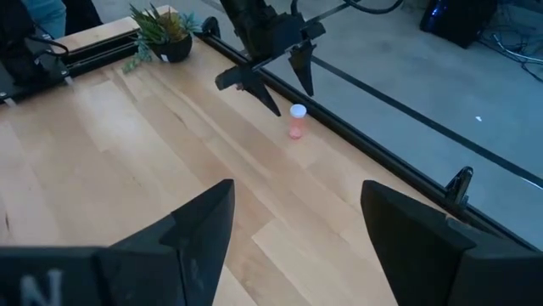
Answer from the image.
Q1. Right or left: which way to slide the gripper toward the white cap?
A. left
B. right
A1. B. right

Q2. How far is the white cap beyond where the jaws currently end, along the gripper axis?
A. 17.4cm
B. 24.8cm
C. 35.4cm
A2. C. 35.4cm

